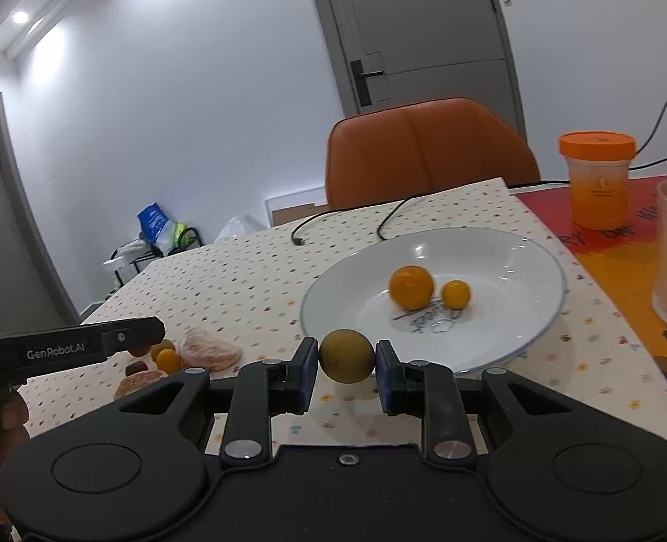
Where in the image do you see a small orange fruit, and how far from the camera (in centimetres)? (456, 293), 27.4 cm
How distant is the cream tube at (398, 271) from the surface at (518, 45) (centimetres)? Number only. Not in this picture.
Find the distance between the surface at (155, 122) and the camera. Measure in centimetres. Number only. 175.8
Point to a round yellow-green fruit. (346, 352)
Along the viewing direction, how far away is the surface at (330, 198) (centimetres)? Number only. 65.8
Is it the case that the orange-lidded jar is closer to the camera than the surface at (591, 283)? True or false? False.
